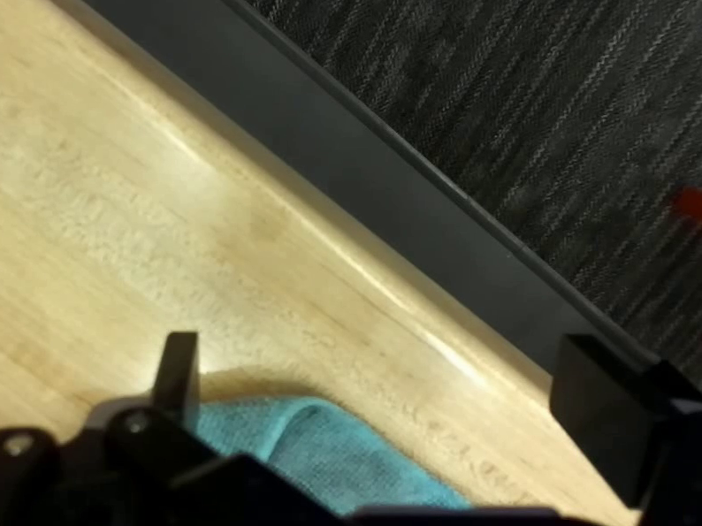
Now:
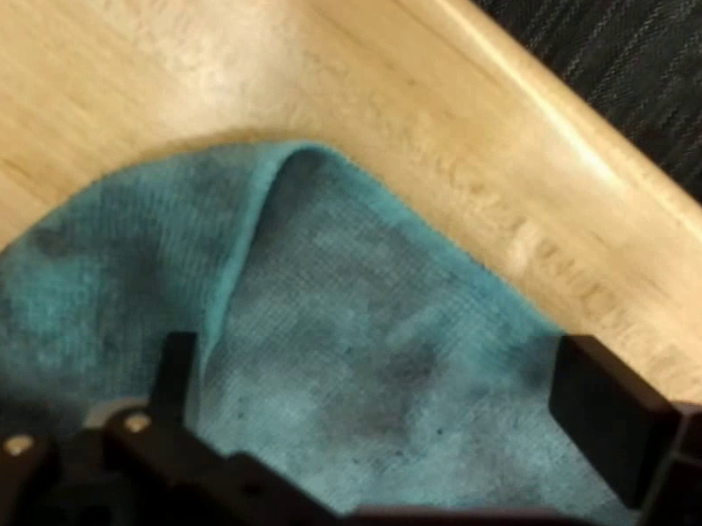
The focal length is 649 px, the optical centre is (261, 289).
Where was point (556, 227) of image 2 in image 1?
[492, 452]
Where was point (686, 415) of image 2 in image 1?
on the gripper
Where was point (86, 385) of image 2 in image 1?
out of view
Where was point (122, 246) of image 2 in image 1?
hidden
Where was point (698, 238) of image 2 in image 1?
hidden
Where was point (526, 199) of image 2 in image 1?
[469, 433]
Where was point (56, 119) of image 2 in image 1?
[115, 368]
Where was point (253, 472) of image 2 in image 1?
on the gripper
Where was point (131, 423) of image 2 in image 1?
on the gripper
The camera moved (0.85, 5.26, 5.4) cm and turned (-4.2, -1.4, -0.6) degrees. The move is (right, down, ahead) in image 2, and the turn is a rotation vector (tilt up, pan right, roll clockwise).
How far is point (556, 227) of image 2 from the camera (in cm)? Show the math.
Same point in image 1: (492, 452)
Lens distortion: small
Without the rotation = (492, 452) rotated by (4.2, 1.4, 0.6) degrees = (505, 406)
Disparity in y = 406 - 227 = 179 px
Pixels from centre = 406 - 289 = 117 px
Depth = (focal length * move down - pixels from centre * move ahead) / disparity = (649 * 5.26 - 117 * 5.4) / 179 = (3413.74 - 631.8) / 179 = 2781.94 / 179 = 15.5 cm
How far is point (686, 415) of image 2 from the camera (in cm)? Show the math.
Same point in image 1: it moves with the camera, so can't triangulate
Estimated depth: about 11.9 cm
